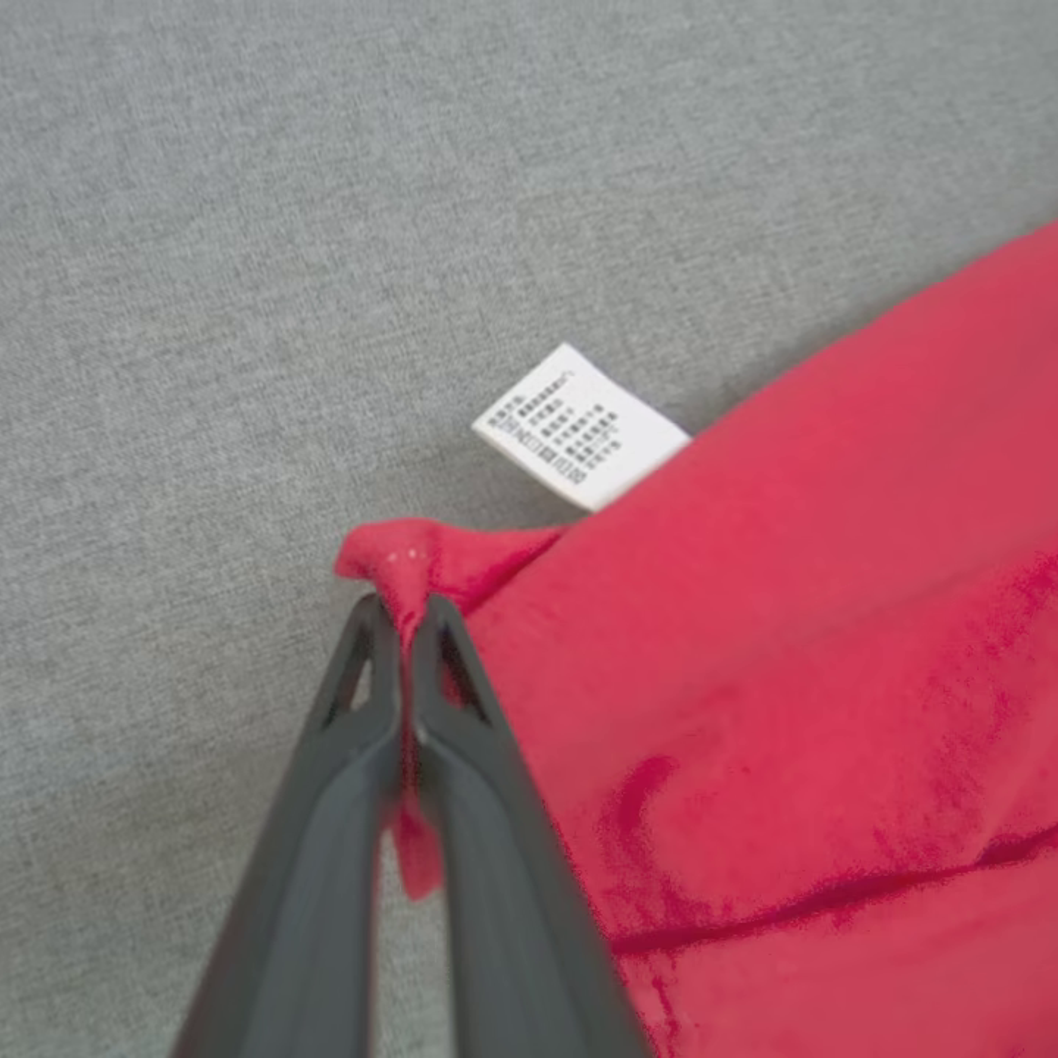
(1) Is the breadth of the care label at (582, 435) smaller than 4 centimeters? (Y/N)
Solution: Y
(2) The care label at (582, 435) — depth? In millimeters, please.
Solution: 131
